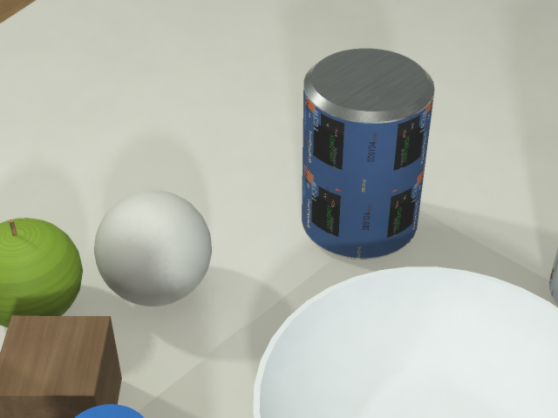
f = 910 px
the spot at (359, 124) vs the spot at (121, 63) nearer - the spot at (359, 124)
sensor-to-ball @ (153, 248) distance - 48.7 cm
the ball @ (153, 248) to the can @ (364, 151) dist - 12.7 cm
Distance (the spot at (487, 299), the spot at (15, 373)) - 24.7 cm
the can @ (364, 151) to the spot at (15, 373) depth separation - 7.1 cm
